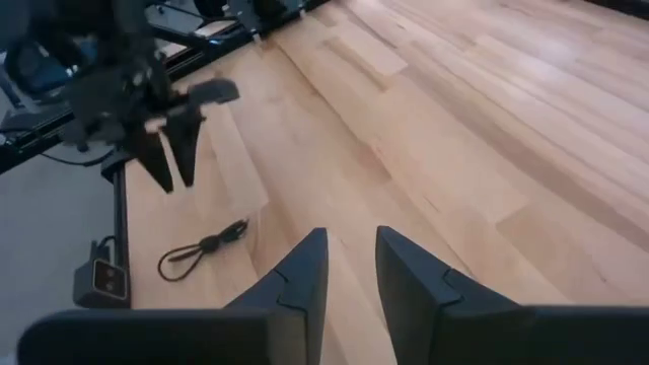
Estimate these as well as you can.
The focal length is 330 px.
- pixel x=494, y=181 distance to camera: 0.340 metres
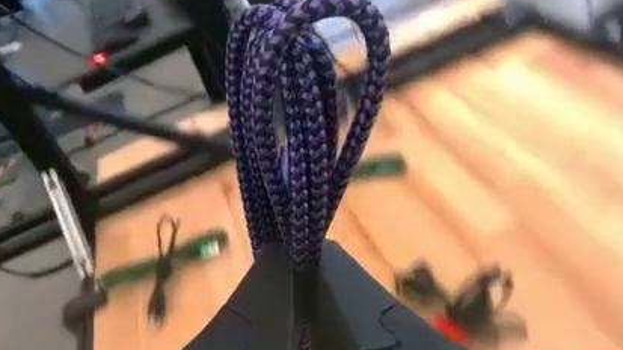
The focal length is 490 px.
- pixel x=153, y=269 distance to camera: 0.574 metres
